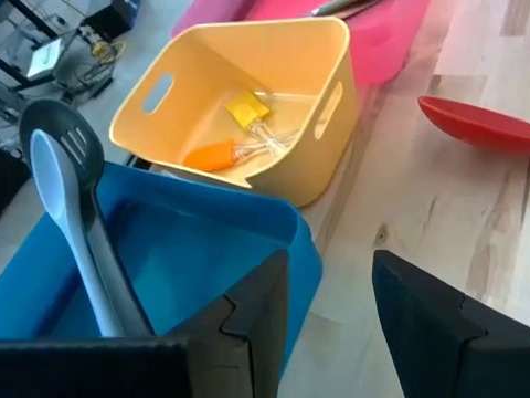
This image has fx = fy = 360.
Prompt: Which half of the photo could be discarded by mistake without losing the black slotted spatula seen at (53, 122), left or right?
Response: Right

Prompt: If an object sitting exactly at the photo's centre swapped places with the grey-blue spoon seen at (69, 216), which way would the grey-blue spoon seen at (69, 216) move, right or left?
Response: Right

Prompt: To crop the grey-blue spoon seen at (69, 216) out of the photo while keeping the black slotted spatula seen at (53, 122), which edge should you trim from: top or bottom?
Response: Bottom

